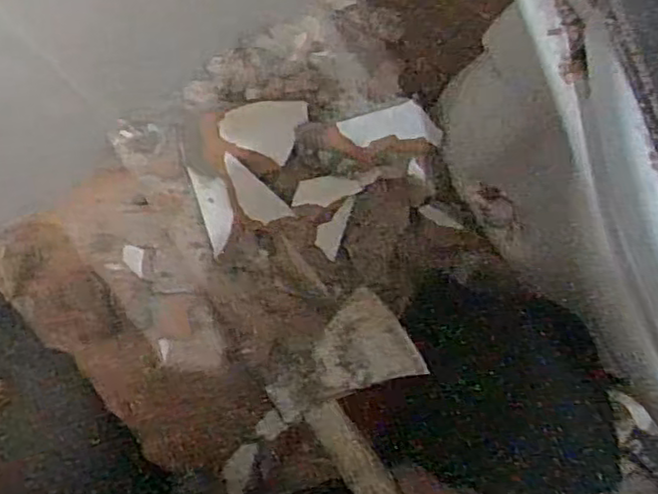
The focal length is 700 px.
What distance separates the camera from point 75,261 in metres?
0.796

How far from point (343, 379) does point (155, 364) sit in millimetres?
343

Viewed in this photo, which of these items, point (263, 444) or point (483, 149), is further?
point (483, 149)

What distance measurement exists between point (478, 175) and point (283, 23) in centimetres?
25.9

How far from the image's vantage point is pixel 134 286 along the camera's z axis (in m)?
0.790

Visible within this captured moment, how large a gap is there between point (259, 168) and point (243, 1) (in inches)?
7.56

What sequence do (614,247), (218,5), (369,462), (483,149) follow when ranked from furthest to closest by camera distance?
(218,5)
(483,149)
(369,462)
(614,247)

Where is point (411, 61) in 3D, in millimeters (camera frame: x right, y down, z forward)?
(87, -196, 736)

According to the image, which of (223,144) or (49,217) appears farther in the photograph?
(49,217)

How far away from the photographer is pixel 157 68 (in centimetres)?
76.8

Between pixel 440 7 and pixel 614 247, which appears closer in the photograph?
pixel 614 247

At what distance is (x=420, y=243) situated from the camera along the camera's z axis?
2.408ft

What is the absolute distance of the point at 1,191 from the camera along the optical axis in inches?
30.57

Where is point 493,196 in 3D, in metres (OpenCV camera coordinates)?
(0.165, -0.051, 0.699)

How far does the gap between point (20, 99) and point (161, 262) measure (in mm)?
234

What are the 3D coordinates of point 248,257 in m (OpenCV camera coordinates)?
(-0.082, 0.011, 0.707)

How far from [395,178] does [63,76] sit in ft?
1.253

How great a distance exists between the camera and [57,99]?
0.765m

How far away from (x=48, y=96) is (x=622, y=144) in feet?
2.072

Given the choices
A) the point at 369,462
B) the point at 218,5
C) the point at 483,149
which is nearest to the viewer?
the point at 369,462

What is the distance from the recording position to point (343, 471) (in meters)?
0.501

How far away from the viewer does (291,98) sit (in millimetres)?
735

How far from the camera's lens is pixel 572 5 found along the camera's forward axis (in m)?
0.345
